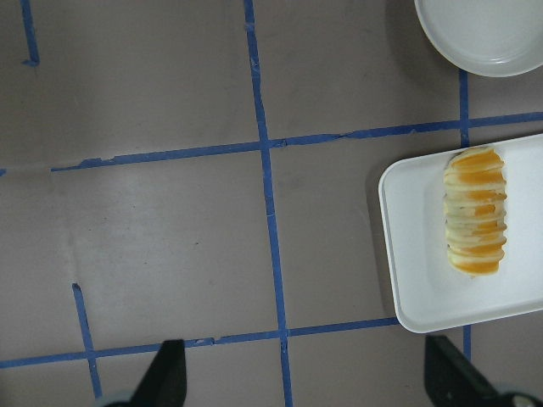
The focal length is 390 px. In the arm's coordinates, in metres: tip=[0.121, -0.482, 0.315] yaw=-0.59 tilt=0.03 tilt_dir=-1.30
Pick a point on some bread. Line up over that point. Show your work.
Bread: at (473, 180)
Going straight down, the gripper lands at: (278, 222)
Gap right in the image ≈ 0.218 m
Gap up in the image ≈ 0.050 m
Image right, in the arm's axes = (cos(yaw), sin(yaw)) = (cos(-0.59), sin(-0.59)) = (0.831, -0.556)
Image up, in the arm's axes = (-sin(yaw), cos(yaw)) = (0.556, 0.831)
Move = gap right × image right + gap up × image up = 0.218 × (0.831, -0.556) + 0.050 × (0.556, 0.831) = (0.209, -0.080) m
New position = tip + move = (0.121, -0.482) + (0.209, -0.080) = (0.330, -0.562) m
Distance to move = √(0.209² + (-0.080)²) = 0.224 m
Lined up before moving (within 0.02 m)? 0.224 ≥ 0.02, so no
